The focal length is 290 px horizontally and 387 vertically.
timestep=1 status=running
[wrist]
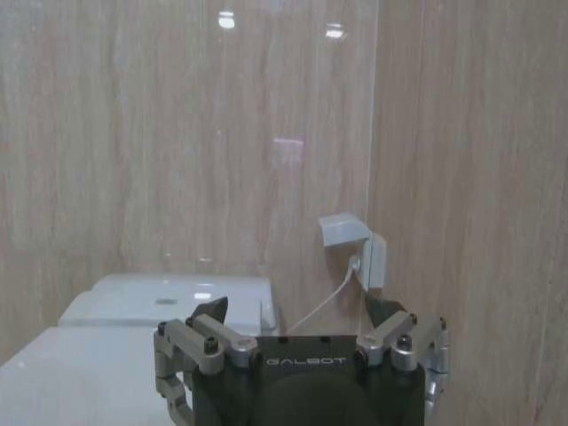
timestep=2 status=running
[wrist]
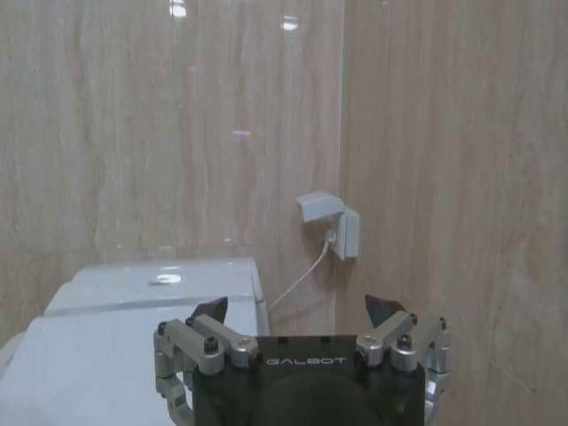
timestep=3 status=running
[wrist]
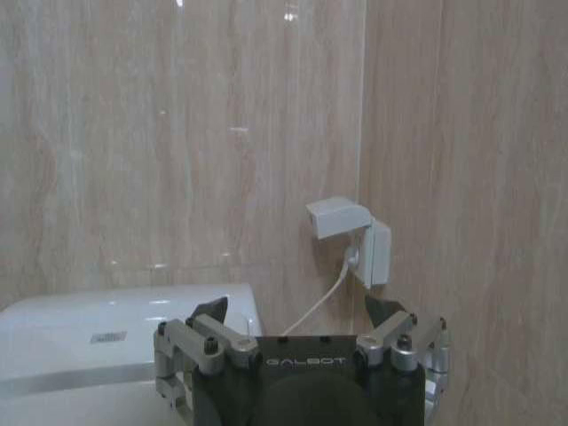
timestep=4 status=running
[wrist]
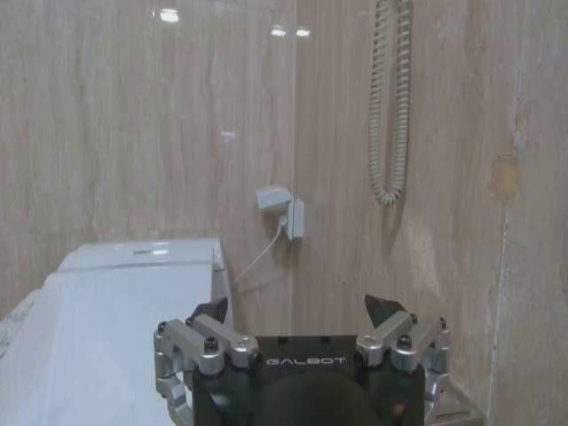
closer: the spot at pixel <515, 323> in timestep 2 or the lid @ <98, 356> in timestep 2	spot at pixel <515, 323> in timestep 2
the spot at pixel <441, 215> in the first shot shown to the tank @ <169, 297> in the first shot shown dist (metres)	0.52
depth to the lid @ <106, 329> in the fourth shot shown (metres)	0.57
